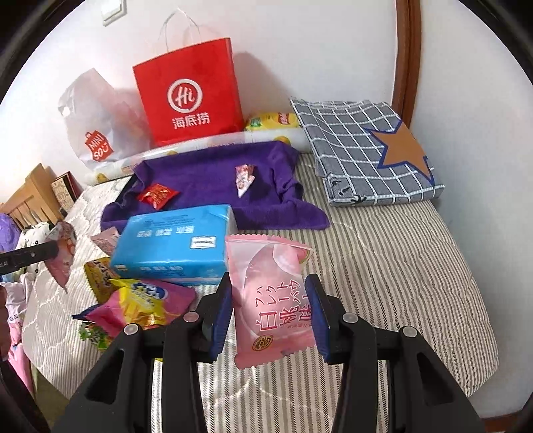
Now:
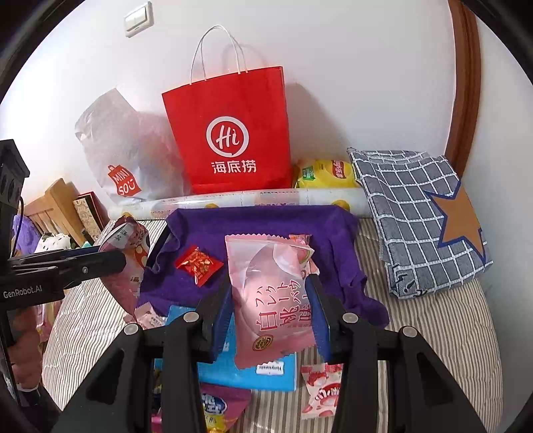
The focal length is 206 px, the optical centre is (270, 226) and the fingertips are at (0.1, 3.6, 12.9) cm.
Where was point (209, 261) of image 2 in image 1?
[166, 190]
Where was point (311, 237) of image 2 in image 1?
[255, 168]
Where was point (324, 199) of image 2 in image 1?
[267, 137]
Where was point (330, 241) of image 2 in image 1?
[271, 167]
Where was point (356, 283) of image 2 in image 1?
[289, 186]
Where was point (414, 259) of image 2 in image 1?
[349, 171]
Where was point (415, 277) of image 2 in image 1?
[351, 184]
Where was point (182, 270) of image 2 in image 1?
[145, 203]
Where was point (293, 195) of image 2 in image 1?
[239, 136]
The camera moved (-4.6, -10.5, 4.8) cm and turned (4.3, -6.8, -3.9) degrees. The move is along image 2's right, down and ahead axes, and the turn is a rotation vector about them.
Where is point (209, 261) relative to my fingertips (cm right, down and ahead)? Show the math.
Match in image 1: (166, 190)
Lens distortion: too large to triangulate
Depth ~ 31.1 cm
Right of the camera ~ -9.7 cm
Down from the camera ~ 5.6 cm
Offset = (right, down, depth) - fingertips = (-9.7, 5.6, 31.1) - (0.1, 3.6, 12.9) = (-9.8, 2.0, 18.2) cm
Between the fingers? no
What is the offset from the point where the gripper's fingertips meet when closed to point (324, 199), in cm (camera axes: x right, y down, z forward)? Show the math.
Match in image 1: (267, 137)
Lens distortion: too large to triangulate
Depth ~ 36.3 cm
Right of the camera ~ 9.8 cm
Down from the camera ~ -4.9 cm
Offset = (right, down, depth) - fingertips = (9.8, -4.9, 36.3) - (0.1, 3.6, 12.9) = (9.7, -8.5, 23.4) cm
Between the fingers? no
